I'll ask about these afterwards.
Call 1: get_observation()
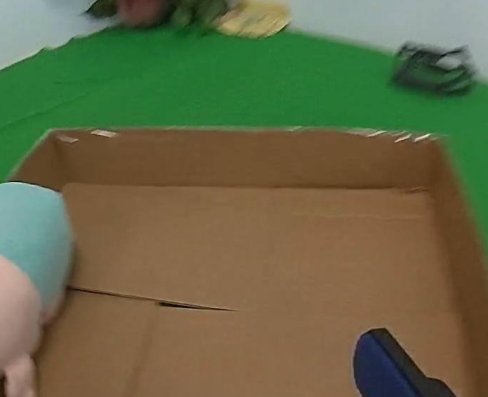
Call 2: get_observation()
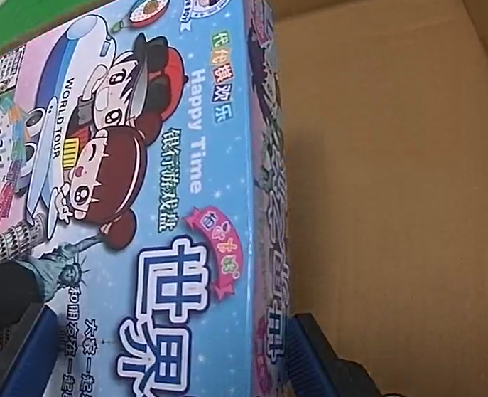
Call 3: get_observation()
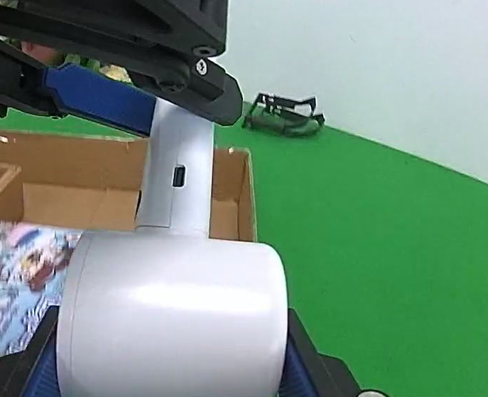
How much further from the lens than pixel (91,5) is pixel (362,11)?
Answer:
0.787 metres.
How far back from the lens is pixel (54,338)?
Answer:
0.098 metres.
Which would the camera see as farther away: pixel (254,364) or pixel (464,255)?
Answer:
Pixel (464,255).
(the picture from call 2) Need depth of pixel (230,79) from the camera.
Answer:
0.115 metres.
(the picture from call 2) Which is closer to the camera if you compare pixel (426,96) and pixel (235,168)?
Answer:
Pixel (235,168).
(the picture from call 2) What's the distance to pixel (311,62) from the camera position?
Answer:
0.277 metres.
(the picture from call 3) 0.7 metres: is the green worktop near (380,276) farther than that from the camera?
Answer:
No.
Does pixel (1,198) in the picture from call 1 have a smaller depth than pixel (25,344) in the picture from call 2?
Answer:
No.
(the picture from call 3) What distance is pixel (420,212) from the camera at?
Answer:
0.669 metres.
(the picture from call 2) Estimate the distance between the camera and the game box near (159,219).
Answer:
0.109 metres.
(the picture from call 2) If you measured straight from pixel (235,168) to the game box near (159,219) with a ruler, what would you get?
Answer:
0.023 metres.
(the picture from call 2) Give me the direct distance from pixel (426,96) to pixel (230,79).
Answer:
0.155 metres.
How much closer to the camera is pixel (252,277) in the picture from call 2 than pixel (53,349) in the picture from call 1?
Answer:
0.221 metres.
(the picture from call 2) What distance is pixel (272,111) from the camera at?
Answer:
0.126 metres.
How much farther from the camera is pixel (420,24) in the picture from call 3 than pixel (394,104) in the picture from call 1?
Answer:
0.147 metres.
